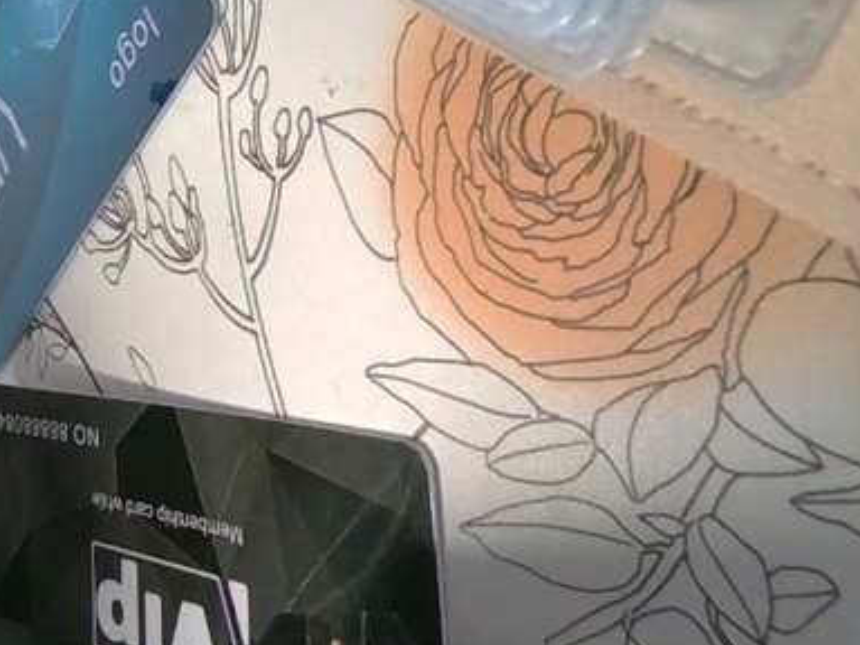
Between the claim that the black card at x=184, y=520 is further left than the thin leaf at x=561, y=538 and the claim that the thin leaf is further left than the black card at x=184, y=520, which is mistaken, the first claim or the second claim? the second claim
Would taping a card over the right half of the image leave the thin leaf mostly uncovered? no
